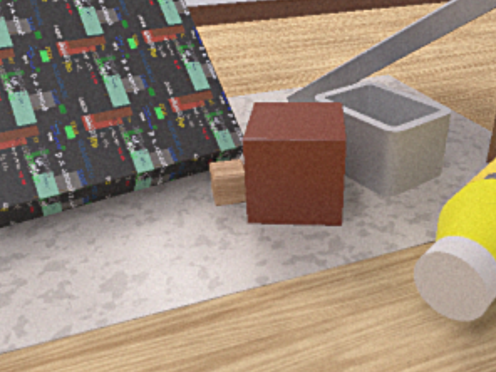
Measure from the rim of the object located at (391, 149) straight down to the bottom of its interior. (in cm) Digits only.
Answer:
4
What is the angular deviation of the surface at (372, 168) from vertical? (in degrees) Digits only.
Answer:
0
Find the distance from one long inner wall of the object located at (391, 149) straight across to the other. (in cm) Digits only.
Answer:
4
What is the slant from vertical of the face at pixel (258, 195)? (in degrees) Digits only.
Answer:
0
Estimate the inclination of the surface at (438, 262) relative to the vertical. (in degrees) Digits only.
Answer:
0
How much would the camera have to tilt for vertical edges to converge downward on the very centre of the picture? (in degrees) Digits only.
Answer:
60
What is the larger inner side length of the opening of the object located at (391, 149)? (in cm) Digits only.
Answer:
6
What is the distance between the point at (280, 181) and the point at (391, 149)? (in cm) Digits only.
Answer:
7
